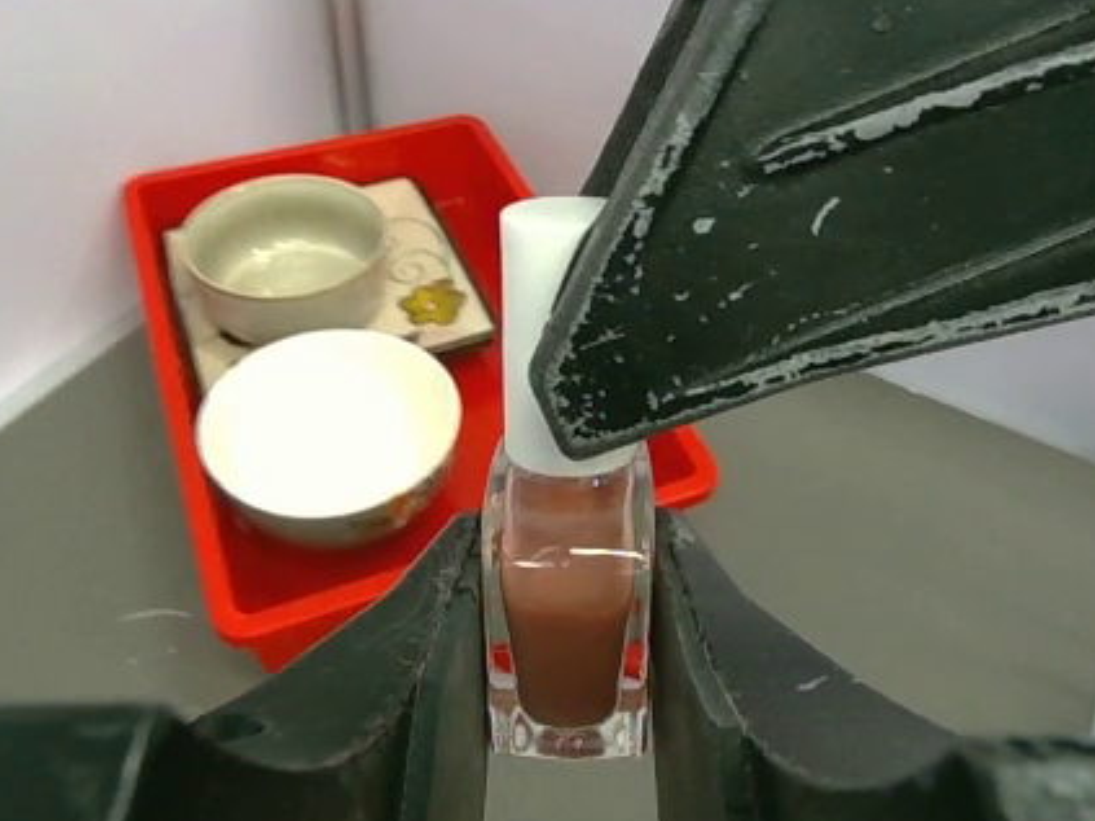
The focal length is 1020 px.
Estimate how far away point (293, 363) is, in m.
0.656
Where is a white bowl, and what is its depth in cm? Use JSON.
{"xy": [330, 431], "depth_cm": 64.2}
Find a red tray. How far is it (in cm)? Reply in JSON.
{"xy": [462, 164], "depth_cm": 86.5}
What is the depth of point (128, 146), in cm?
75.6
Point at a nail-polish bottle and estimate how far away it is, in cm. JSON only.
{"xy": [565, 521], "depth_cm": 11.8}
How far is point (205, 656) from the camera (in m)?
0.585
